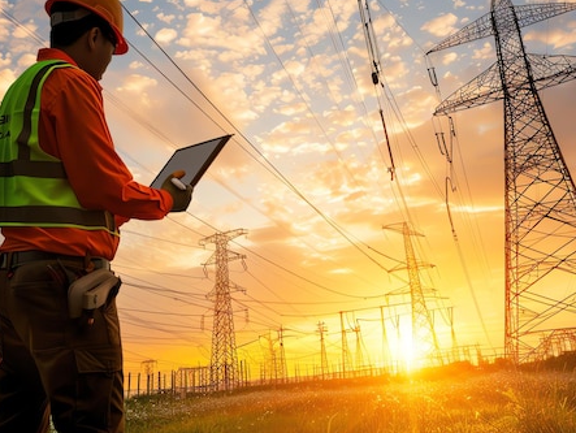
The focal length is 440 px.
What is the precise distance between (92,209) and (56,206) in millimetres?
127

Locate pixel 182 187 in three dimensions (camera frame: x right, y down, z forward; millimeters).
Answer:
(-475, -132, 1991)

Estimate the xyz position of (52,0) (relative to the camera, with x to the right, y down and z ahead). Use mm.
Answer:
(-1084, -996, 2006)

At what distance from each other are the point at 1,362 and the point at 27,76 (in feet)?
3.85

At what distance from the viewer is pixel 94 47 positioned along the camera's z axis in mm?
2041

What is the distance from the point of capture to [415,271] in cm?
3446

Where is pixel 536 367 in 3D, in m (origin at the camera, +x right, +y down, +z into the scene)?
(11.65, 7.05, 20.70)

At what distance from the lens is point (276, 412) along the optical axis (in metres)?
9.02

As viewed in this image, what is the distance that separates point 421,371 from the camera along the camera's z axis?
36.6 m

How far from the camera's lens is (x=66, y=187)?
172 centimetres

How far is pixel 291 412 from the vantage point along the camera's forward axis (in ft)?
29.5

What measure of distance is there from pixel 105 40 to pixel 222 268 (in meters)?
39.4

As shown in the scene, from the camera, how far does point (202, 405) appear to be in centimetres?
1445

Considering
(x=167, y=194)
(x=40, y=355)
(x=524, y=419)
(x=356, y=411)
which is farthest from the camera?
(x=356, y=411)

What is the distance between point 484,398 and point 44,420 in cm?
829

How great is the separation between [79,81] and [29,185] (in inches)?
17.8

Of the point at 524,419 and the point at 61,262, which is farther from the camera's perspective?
the point at 524,419

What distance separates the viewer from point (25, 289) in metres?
1.57

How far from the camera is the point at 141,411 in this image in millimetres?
11948

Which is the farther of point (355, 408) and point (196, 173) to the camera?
point (355, 408)

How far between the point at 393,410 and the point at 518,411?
188cm

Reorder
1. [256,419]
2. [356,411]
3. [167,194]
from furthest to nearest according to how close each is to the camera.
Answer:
[256,419], [356,411], [167,194]

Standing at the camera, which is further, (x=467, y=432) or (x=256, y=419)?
(x=256, y=419)
